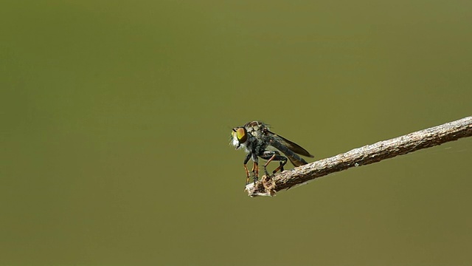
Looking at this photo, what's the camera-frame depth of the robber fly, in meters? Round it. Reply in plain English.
Looks like 0.12 meters.
